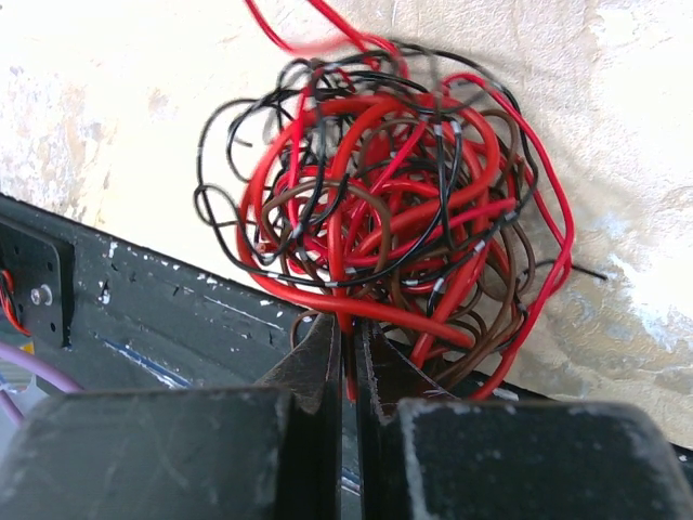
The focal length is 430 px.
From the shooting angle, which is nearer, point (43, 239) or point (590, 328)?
point (590, 328)

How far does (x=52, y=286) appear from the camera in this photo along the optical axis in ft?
0.847

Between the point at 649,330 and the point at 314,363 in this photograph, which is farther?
the point at 649,330

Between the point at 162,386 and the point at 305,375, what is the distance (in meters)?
0.173

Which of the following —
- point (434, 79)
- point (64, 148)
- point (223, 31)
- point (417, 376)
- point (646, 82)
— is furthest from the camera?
point (64, 148)

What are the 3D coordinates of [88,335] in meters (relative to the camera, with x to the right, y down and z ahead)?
(-0.164, 0.042, 0.259)

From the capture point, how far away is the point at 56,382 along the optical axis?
0.722 ft

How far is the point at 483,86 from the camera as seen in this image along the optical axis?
127 mm

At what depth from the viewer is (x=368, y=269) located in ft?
0.333

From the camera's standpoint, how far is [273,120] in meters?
0.169

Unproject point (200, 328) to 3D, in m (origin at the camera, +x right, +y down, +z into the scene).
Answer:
(-0.075, 0.030, 0.208)

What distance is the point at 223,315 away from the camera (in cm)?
20.0

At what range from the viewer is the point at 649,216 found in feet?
0.371

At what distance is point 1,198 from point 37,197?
0.146 feet

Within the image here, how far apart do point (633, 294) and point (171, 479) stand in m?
0.127

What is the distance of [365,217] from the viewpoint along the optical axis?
0.106 meters

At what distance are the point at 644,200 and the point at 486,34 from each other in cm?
6.5
